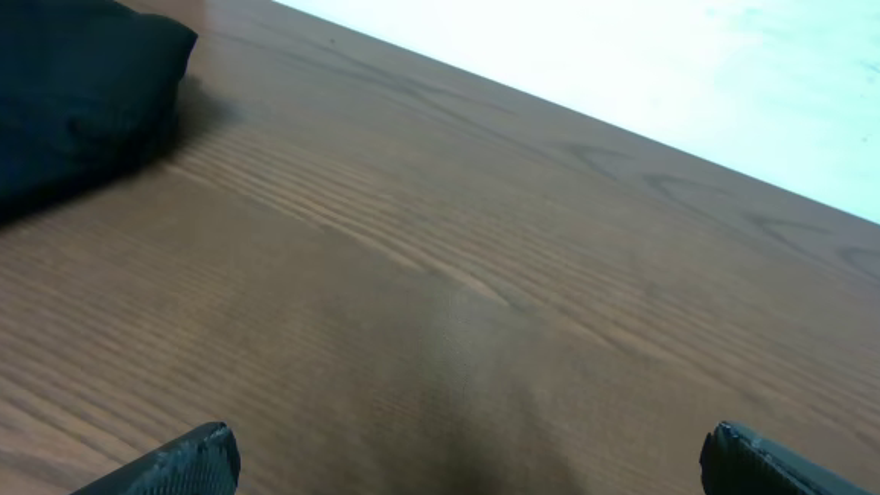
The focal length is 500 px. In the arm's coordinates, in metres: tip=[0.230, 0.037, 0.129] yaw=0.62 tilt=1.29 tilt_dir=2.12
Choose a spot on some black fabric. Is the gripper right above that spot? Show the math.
Black fabric: at (86, 58)
Spot straight below the gripper: below the picture
Gap right in the picture ≈ -0.222 m
Gap up in the picture ≈ 0.257 m
Picture right, in the arm's axes = (cos(yaw), sin(yaw)) = (cos(0.62), sin(0.62)) = (0.814, 0.581)
Picture up, in the arm's axes = (-sin(yaw), cos(yaw)) = (-0.581, 0.814)
Move = gap right · picture right + gap up · picture up = -0.222 · (0.814, 0.581) + 0.257 · (-0.581, 0.814) = (-0.330, 0.080) m
New position = tip + move = (0.230, 0.037) + (-0.330, 0.080) = (-0.100, 0.117) m
Distance to move = √((-0.330)² + 0.080²) = 0.340 m
Lined up (within 0.02 m)? 0.340 ≥ 0.02, so no
